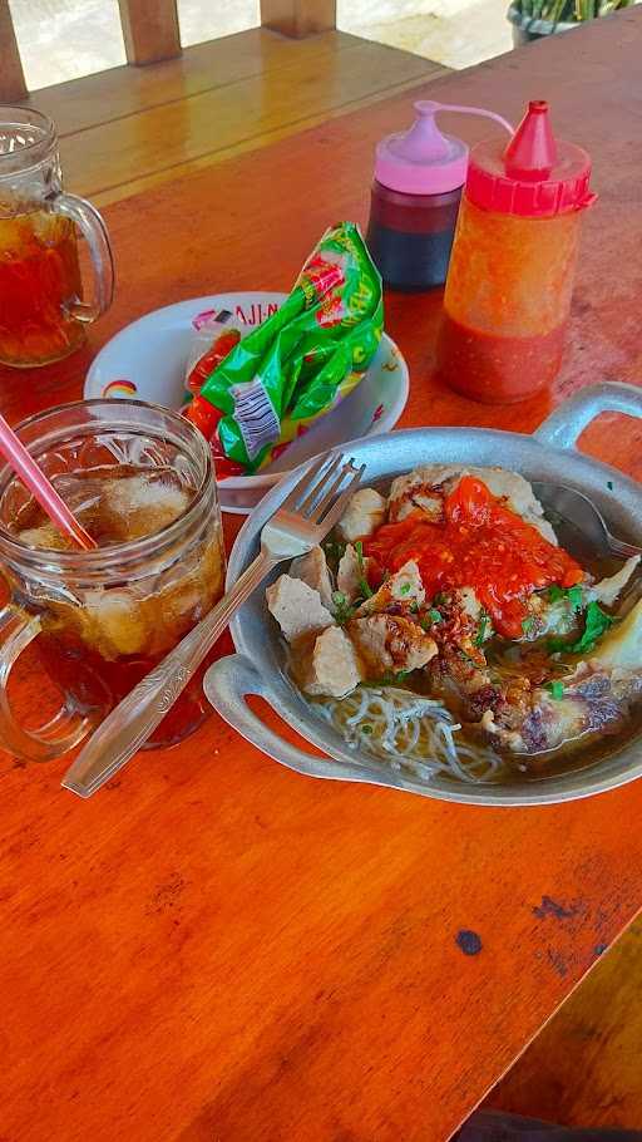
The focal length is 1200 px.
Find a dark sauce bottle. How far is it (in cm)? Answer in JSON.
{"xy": [416, 200], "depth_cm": 77.0}
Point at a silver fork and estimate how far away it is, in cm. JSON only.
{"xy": [193, 648], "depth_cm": 52.1}
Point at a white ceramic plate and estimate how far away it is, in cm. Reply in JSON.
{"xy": [164, 385], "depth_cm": 72.4}
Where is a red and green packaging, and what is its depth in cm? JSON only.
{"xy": [295, 358], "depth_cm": 67.7}
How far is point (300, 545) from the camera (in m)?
0.564
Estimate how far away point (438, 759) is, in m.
0.544
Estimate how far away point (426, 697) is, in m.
0.558
